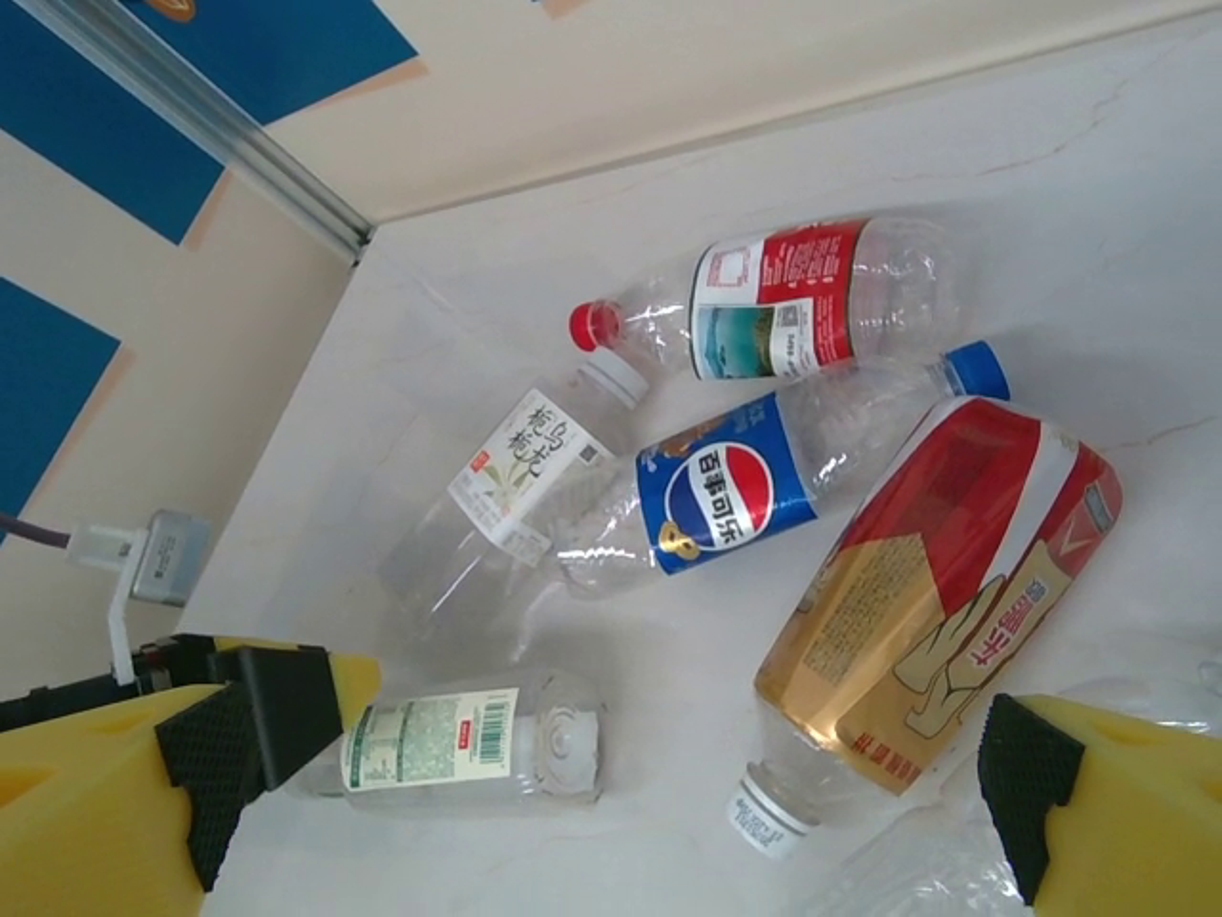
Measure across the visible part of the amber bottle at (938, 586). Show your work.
Physical size ≈ 18.2 cm
Opposite edges: (761, 849), (1049, 423)
Apparent size = √((1049 - 761)² + (849 - 423)²) = 514 px
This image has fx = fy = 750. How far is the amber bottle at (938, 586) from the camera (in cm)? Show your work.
Depth = focal length × physical size / apparent size = 750 × 18.2 / 514 = 26.6 cm
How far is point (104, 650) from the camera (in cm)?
67.2
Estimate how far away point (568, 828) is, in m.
0.361
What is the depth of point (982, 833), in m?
0.268
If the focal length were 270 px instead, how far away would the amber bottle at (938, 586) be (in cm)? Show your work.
Depth = focal length × physical size / apparent size = 270 × 18.2 / 514 = 9.6 cm
